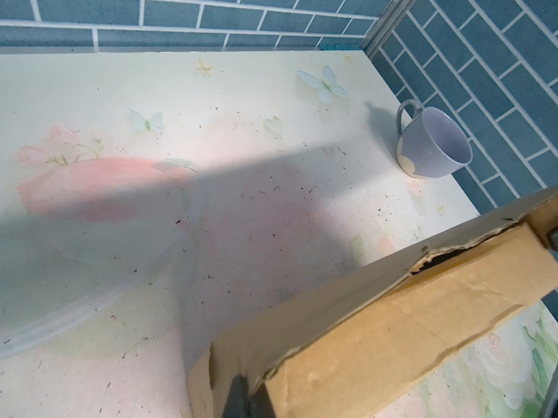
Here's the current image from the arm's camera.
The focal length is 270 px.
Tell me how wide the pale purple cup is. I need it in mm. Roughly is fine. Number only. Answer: 125
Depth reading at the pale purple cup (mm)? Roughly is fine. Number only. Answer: 450
